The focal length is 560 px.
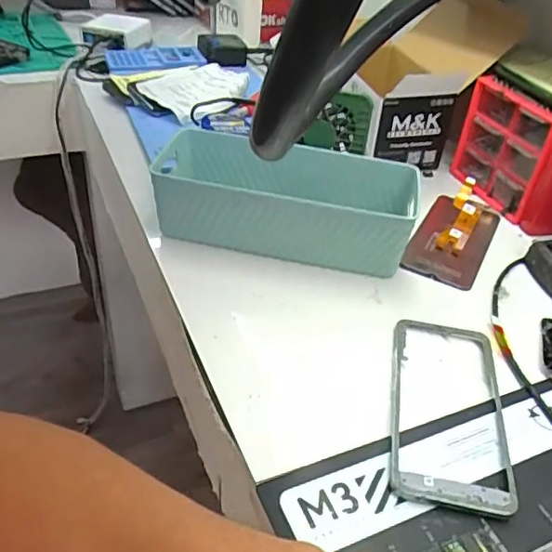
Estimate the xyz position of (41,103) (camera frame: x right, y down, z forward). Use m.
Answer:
(-0.330, -0.242, 0.785)

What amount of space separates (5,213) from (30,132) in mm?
542

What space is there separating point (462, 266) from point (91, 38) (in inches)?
25.86

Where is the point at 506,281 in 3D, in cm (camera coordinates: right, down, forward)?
(21.4, 0.5, 51.9)

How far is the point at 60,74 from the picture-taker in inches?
30.91

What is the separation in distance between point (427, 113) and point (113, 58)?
17.93 inches

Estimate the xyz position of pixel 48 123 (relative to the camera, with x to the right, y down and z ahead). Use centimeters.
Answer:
(-33.1, -22.3, 81.4)

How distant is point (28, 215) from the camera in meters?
1.296

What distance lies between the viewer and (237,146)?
0.555 meters

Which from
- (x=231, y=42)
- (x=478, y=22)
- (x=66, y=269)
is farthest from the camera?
(x=66, y=269)

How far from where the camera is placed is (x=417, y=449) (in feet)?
1.210

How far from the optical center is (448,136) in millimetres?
665

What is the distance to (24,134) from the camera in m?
0.810

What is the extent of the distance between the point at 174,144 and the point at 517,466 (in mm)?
417

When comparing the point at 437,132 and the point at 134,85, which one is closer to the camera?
the point at 437,132

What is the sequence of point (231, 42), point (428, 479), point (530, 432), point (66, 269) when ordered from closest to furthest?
1. point (428, 479)
2. point (530, 432)
3. point (231, 42)
4. point (66, 269)

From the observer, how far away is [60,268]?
4.763ft

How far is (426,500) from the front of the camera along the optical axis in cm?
33.6

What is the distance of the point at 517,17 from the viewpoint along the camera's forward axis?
70.3 cm

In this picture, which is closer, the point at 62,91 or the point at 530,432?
the point at 530,432

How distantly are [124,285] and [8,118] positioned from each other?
1.253 feet

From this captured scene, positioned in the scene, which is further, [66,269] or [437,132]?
[66,269]

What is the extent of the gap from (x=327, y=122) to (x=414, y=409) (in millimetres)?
318
